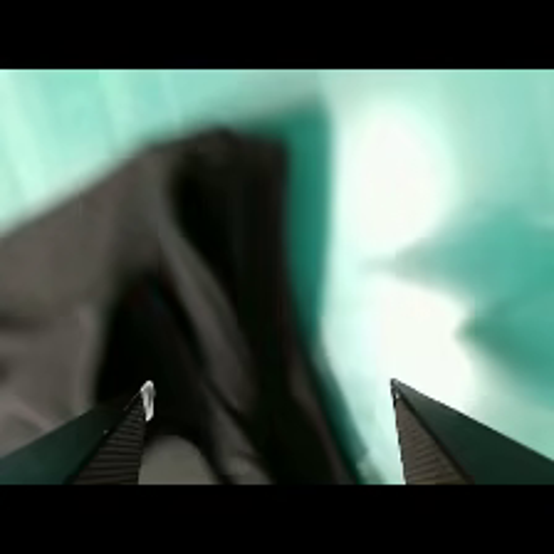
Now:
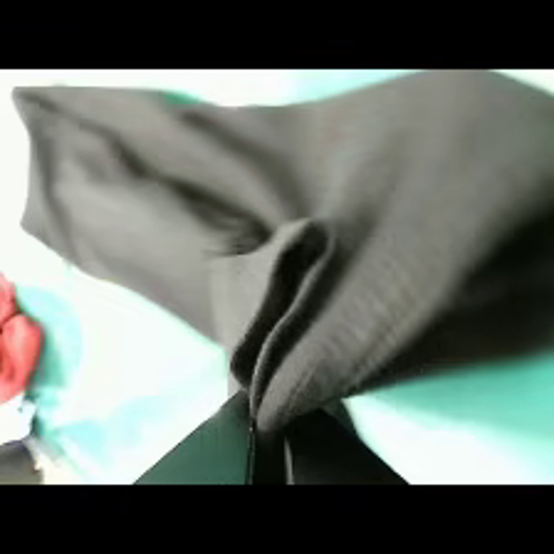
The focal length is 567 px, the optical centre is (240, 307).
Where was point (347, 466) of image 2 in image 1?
on the gripper
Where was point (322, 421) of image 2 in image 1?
on the gripper
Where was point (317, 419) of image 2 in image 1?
on the gripper
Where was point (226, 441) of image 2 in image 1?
on the gripper
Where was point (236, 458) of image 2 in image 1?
on the gripper
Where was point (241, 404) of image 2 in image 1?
on the gripper
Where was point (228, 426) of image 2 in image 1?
on the gripper
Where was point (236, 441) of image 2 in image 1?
on the gripper
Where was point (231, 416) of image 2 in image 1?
on the gripper
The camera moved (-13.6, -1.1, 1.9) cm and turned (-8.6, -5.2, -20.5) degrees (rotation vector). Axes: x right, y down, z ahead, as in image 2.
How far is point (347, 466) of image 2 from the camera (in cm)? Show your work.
In image 1: it moves with the camera, so can't triangulate
Depth: about 11.0 cm
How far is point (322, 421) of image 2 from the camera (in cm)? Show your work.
In image 1: it moves with the camera, so can't triangulate
Depth: about 13.4 cm
